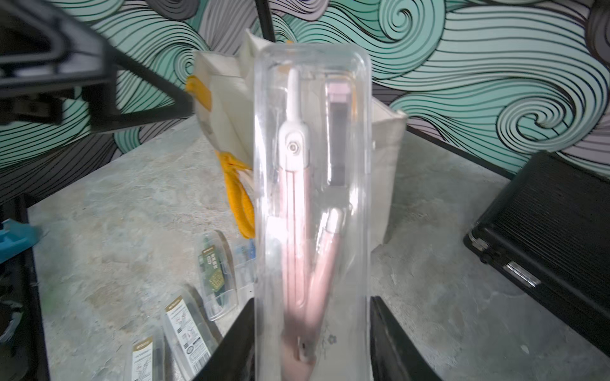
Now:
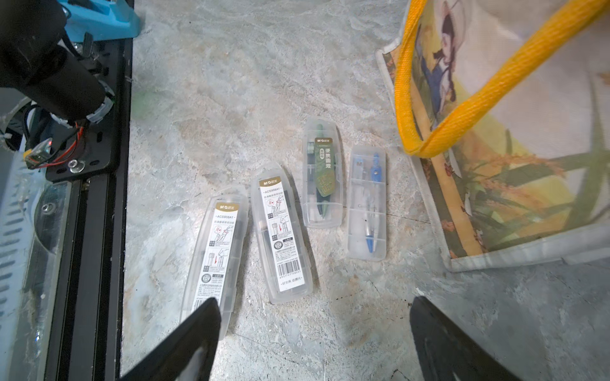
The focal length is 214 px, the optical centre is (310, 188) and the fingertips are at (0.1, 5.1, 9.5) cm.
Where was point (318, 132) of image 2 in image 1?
[205, 244]
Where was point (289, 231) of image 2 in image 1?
[196, 333]
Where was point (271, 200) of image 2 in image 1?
[178, 317]
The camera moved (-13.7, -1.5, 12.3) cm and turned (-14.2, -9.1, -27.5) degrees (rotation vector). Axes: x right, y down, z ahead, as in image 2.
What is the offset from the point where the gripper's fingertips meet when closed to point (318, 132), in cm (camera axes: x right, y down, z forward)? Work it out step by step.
Match in image 1: (205, 244)
Lens distortion: small
Without the rotation = (205, 244) rotated by (14.2, 9.1, 27.5) degrees = (243, 147)
Shift in x = 243 - 318 = -75 px
Pixels from centre = 243 - 310 = -67 px
Depth = (focal length × move right - pixels from centre × move ahead) / shift = (214 × (-13.7) - (-67) × 12.3) / (-75) = (-2931.8 - (-824.1)) / (-75) = -2107.7 / (-75) = 28.1 cm
Right of the camera ≈ 1.0 cm
Down from the camera ≈ -6.9 cm
Offset = (right, down, depth) - fingertips = (1.0, -6.9, 28.1) - (0.1, 5.1, 9.5) = (0.9, -12.0, 18.6) cm
Between the fingers? no
